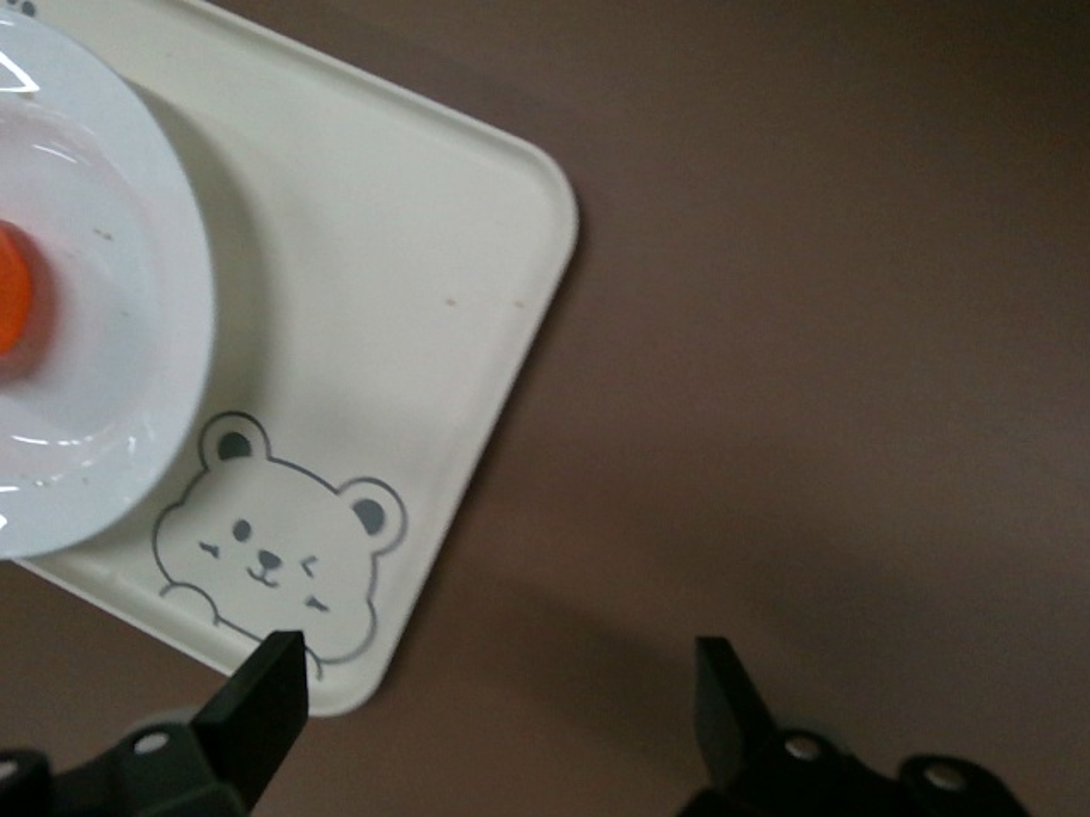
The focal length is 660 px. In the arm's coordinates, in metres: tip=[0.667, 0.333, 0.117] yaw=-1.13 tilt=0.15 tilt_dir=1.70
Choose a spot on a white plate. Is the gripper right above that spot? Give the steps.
White plate: at (104, 375)
Spot straight below the gripper: (561, 528)
Gap right in the image ≈ -0.213 m
Gap up in the image ≈ 0.069 m
Image right, in the arm's axes = (cos(yaw), sin(yaw)) = (cos(-1.13), sin(-1.13)) = (0.427, -0.904)
Image up, in the arm's axes = (-sin(yaw), cos(yaw)) = (0.904, 0.427)
Move = gap right × image right + gap up × image up = -0.213 × (0.427, -0.904) + 0.069 × (0.904, 0.427) = (-0.029, 0.222) m
New position = tip + move = (0.667, 0.333) + (-0.029, 0.222) = (0.638, 0.555) m
Length of the move = √((-0.029)² + 0.222²) = 0.224 m
Lined up (within 0.02 m)? 0.224 ≥ 0.02, so no
